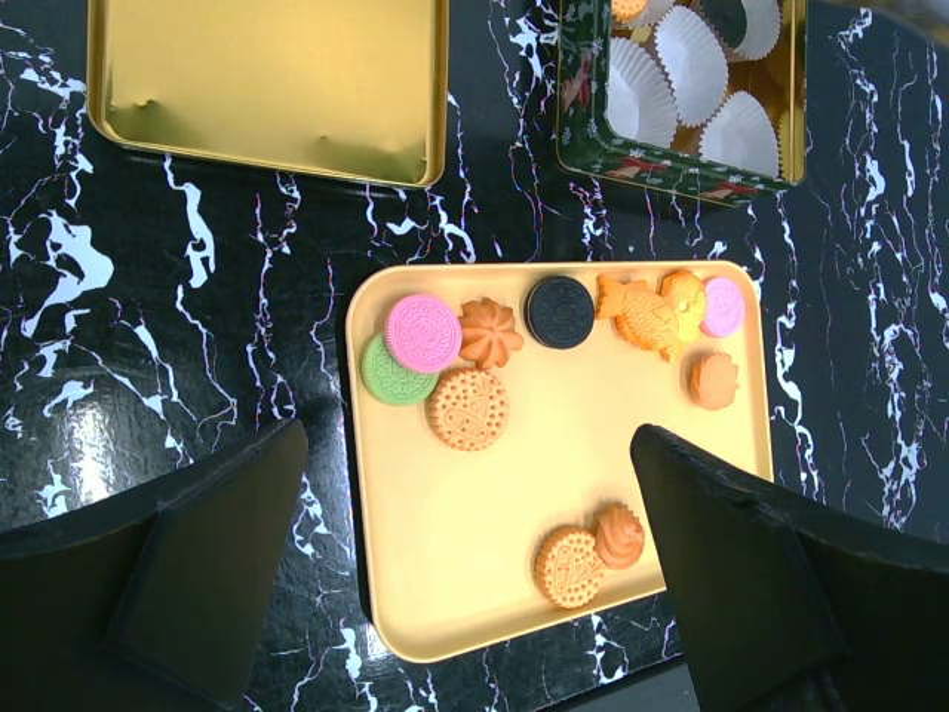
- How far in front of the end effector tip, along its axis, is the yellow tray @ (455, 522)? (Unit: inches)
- 2.6in
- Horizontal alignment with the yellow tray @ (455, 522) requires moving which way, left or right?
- left
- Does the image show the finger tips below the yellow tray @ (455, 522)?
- no
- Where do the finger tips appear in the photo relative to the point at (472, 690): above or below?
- above
